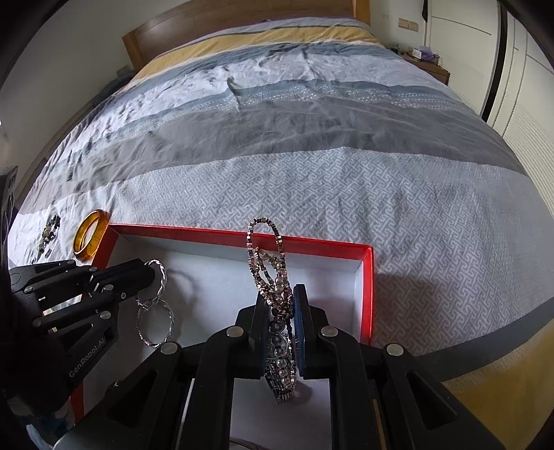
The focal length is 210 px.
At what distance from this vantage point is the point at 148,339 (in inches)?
4.95

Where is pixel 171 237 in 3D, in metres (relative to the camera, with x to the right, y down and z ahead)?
(-0.078, 0.001, 0.136)

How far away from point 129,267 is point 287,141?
188mm

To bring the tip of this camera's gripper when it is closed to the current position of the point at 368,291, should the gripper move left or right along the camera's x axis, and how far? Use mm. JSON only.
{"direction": "right", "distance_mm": 40}

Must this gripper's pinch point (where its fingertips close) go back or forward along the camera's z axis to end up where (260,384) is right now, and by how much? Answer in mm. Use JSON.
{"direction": "back", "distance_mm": 23}

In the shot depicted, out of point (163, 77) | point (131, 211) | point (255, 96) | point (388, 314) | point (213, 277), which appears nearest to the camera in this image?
point (388, 314)

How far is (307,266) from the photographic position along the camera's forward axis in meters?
0.131

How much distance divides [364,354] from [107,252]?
0.199 m

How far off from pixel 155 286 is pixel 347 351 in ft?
0.491

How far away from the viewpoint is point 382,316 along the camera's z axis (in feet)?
0.377

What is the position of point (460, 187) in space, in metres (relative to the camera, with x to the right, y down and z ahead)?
(0.173, -0.047, 0.150)

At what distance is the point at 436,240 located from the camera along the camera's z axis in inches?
5.12

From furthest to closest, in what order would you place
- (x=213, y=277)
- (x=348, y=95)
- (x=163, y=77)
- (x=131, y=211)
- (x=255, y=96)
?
(x=163, y=77)
(x=255, y=96)
(x=348, y=95)
(x=131, y=211)
(x=213, y=277)

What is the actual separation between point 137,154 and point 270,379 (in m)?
0.353

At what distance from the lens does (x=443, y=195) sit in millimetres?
148

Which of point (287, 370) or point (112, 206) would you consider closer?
point (287, 370)

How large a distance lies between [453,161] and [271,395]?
275 mm

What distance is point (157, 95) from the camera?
48.5cm

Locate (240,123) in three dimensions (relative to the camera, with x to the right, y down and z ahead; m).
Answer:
(-0.054, -0.147, 0.248)

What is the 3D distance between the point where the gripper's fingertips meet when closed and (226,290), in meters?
0.040

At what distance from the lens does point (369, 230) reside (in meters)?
0.144

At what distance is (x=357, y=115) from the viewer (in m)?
0.227

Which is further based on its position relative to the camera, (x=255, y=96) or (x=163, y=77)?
(x=163, y=77)

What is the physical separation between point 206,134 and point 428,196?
26.4cm

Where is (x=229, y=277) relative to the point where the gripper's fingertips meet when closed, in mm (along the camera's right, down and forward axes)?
(-37, -8, 13)

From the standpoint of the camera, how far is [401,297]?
0.118 meters

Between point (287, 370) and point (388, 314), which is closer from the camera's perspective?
point (287, 370)
